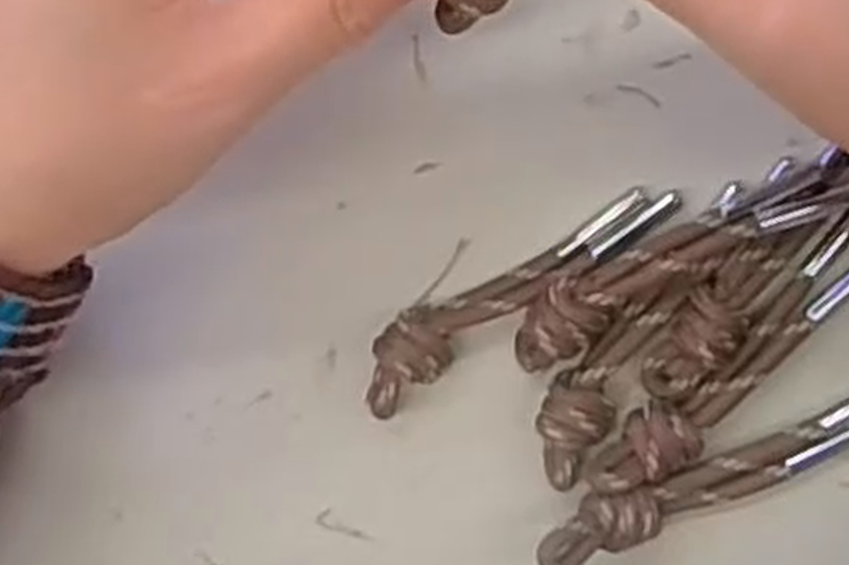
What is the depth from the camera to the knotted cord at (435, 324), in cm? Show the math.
Opposite edges: (369, 409), (676, 190)
Actual span across the line of sight ≈ 8.9 cm
Apparent span = √((676 − 369)² + (409 − 190)²) = 377 px
Focal length ≈ 1190 px
Distance = focal length × actual span / apparent span = 1190 × 8.9 / 377 = 28.1 cm
